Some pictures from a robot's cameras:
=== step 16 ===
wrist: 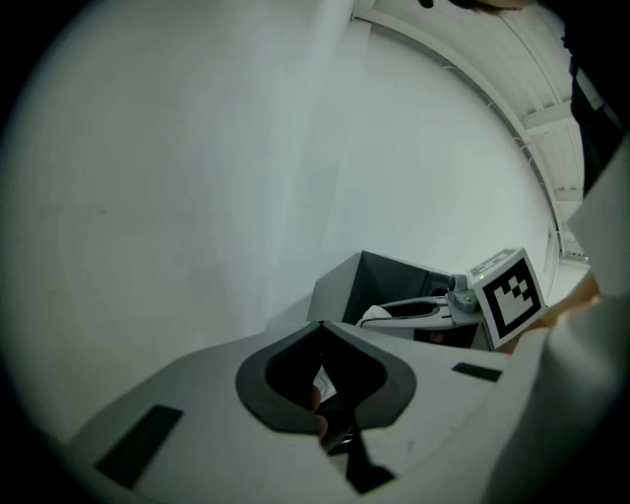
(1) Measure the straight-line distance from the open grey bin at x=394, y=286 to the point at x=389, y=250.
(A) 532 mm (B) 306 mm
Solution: B
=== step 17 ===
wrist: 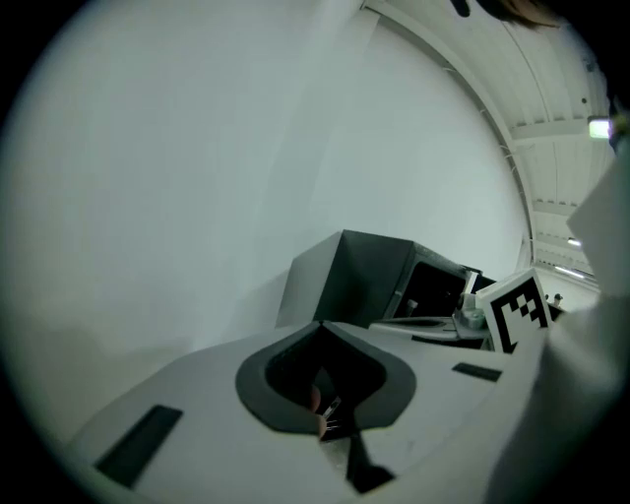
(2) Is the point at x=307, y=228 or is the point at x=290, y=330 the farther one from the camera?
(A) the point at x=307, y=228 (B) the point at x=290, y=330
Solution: A
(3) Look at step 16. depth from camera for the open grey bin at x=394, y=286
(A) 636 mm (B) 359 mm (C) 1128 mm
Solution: B
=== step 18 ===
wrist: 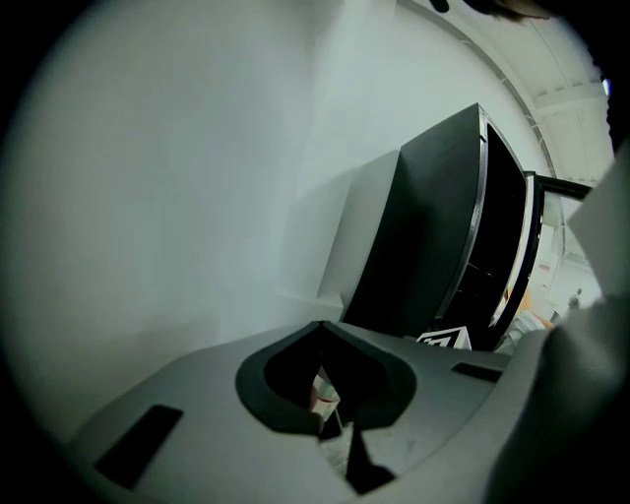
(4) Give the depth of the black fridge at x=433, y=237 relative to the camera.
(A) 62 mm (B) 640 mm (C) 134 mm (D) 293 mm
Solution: D
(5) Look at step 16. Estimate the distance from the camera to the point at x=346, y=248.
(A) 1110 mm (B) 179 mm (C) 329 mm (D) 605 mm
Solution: D
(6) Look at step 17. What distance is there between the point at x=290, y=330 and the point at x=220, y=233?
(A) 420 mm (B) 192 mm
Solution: A
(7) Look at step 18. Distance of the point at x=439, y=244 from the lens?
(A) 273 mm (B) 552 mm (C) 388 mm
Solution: A
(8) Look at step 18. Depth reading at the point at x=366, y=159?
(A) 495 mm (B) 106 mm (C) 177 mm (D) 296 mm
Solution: A
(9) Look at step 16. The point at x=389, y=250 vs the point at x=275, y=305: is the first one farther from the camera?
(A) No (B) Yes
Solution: B
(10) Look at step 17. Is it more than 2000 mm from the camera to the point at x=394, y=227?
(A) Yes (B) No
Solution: B
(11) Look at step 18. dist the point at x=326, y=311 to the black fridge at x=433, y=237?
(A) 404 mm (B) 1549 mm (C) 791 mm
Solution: A
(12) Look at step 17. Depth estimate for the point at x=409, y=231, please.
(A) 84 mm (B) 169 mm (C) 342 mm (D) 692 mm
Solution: D
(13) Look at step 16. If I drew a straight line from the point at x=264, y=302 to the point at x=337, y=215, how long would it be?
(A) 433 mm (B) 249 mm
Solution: A
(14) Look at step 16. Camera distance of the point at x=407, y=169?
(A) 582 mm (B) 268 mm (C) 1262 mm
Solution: A
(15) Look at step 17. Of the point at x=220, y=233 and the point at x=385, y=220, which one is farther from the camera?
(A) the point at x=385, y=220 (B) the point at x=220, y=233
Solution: A
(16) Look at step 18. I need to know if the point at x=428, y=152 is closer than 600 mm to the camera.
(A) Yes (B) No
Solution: A
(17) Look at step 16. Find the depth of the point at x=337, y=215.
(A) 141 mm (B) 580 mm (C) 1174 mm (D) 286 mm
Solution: B
